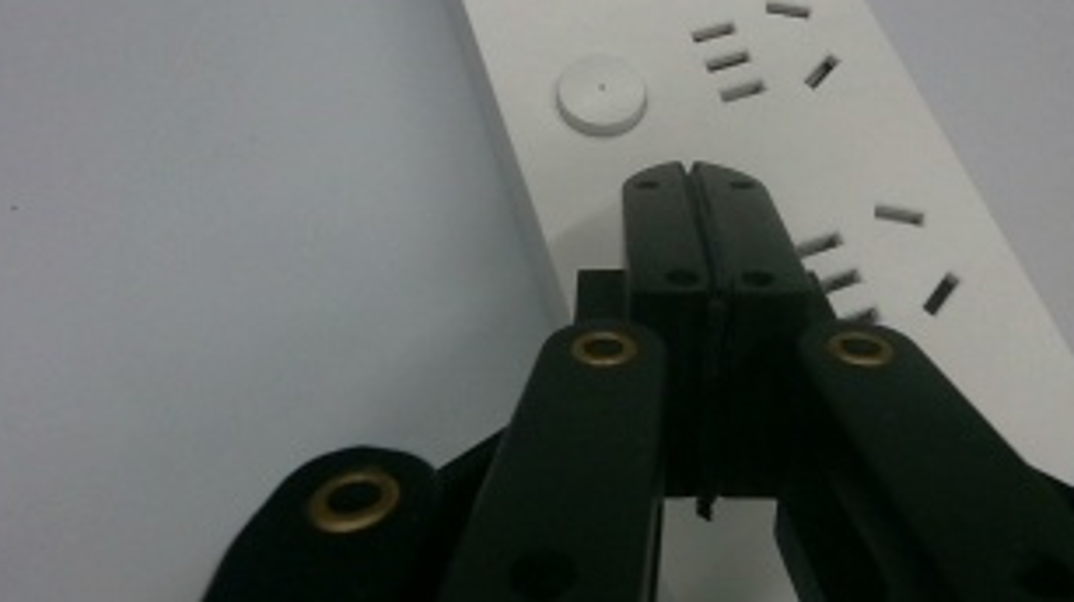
The real-world distance between the round button at pixel (603, 89) and the power strip at pixel (676, 36) is approximately 18 mm.
Side to side, the width of the round button at pixel (603, 89) is about 14 mm.
Seen from the camera, the power strip at pixel (676, 36) lies at a depth of 133 mm.
